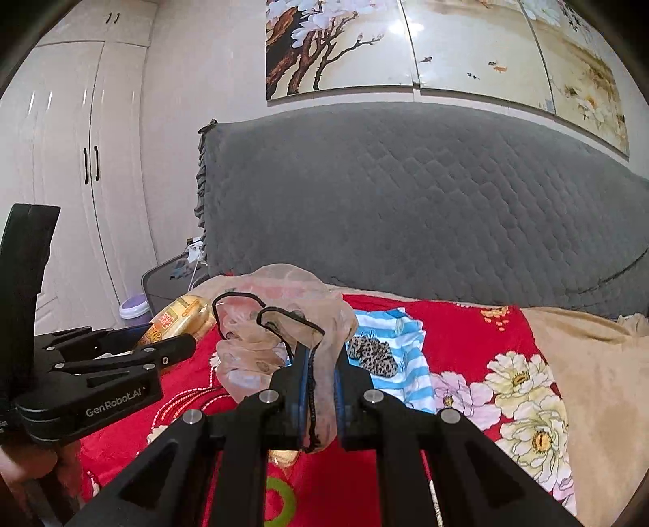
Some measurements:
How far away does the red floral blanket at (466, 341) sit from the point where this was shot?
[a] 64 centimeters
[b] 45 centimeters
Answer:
b
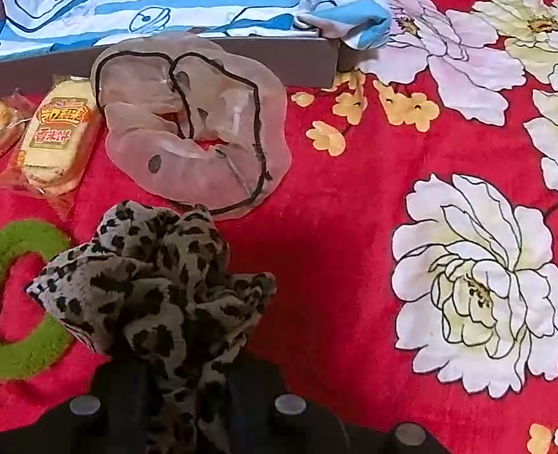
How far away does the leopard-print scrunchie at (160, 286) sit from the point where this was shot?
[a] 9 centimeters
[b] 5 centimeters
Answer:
a
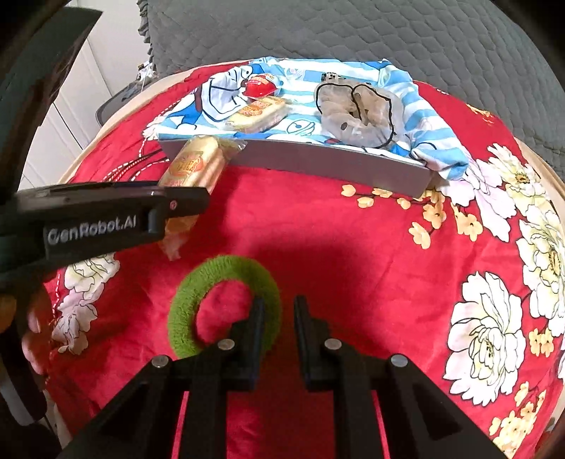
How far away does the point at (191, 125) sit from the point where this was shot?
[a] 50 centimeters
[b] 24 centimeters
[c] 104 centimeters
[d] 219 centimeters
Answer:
b
